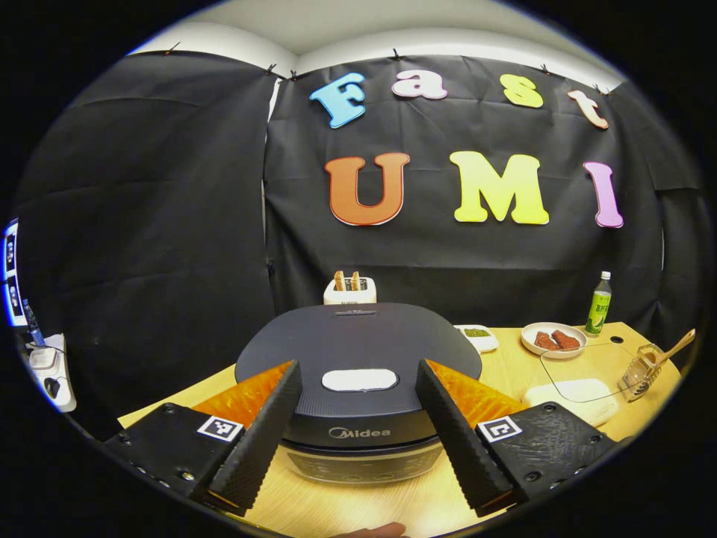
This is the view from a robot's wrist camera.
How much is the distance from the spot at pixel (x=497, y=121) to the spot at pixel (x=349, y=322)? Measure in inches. Looks like 36.6 in.
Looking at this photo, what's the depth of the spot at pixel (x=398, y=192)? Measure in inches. 29.9 in.
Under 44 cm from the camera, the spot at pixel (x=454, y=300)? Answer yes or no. no
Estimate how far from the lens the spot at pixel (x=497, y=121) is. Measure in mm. It's about 597 mm away.
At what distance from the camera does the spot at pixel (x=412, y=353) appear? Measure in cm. I'd estimate 18.1 cm.
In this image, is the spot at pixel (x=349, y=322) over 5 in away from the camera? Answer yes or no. yes
